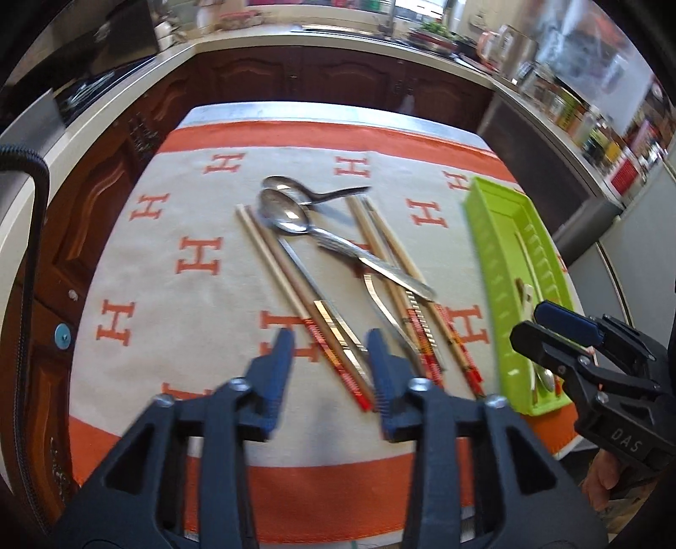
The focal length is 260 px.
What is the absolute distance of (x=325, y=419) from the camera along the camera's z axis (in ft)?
0.572

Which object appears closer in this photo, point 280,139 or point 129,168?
point 280,139

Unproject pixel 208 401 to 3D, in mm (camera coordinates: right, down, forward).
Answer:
(-39, 43, 68)

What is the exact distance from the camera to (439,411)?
0.064 m

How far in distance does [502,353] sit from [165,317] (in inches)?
12.86

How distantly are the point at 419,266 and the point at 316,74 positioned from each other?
78.1cm

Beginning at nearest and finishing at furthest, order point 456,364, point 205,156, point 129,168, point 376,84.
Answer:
point 456,364 < point 205,156 < point 129,168 < point 376,84

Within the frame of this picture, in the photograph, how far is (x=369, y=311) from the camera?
22.9 centimetres

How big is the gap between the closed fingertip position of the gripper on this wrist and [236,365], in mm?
105

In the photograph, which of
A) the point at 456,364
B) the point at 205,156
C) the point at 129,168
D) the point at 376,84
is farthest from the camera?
the point at 376,84

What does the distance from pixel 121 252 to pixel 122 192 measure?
10.70 inches

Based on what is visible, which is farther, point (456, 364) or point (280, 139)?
point (280, 139)

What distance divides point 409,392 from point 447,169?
39.9cm

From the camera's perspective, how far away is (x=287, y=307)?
22.1 centimetres

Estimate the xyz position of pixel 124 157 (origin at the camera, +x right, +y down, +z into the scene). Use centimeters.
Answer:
(-41.6, -21.5, 36.3)

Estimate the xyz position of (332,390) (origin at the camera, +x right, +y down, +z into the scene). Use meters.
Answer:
(0.001, 0.099, 0.188)

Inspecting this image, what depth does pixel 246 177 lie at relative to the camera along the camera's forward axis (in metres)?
0.303

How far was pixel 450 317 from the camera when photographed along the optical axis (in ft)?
0.772

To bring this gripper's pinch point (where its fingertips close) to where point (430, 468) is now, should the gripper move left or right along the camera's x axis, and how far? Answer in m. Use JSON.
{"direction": "right", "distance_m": 0.024}

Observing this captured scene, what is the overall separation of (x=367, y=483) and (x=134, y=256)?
1.013 feet

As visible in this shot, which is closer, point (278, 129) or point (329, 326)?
point (329, 326)

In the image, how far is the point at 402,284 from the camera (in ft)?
0.786

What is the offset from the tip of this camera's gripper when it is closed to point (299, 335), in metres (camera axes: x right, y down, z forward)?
(-0.026, 0.024, 0.078)

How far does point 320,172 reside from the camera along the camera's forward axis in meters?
0.324

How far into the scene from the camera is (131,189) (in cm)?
41.0

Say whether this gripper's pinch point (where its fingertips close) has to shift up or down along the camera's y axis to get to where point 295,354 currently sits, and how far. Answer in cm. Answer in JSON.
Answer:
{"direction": "down", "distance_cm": 3.7}

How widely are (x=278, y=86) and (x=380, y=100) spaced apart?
364mm
